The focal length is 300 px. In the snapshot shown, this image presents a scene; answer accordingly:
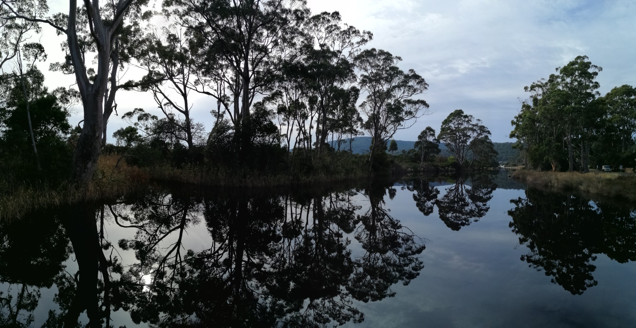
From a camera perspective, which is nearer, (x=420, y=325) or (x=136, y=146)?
(x=420, y=325)

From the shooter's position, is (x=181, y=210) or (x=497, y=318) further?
(x=181, y=210)

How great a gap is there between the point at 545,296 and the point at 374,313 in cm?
245

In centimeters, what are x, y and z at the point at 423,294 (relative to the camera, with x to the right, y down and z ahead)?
(146, 181, 419)

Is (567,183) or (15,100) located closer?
(15,100)

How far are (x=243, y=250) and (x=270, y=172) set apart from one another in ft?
41.0

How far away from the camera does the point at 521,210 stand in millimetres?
12109

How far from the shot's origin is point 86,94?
10844mm

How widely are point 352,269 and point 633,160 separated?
33026 millimetres

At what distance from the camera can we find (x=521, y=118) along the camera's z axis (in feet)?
108

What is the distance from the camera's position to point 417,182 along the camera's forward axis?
30750 mm

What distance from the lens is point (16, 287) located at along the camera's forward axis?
410 centimetres

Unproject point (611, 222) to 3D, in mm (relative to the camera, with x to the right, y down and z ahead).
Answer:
(8788, 1741, 9047)

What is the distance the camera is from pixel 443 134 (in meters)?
52.8

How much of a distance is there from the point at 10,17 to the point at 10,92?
459 cm

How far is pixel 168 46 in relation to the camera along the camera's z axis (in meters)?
22.1

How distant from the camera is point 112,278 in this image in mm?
4488

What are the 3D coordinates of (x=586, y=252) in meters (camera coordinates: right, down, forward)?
(5.38, 1.78, 6.06)

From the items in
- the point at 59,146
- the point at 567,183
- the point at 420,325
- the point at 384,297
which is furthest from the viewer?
the point at 567,183

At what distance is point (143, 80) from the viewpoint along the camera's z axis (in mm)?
20625

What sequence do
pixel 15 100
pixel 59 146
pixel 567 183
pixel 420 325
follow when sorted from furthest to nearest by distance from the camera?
1. pixel 567 183
2. pixel 15 100
3. pixel 59 146
4. pixel 420 325

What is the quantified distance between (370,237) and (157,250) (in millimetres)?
4750

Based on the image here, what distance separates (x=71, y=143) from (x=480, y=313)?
16501 millimetres
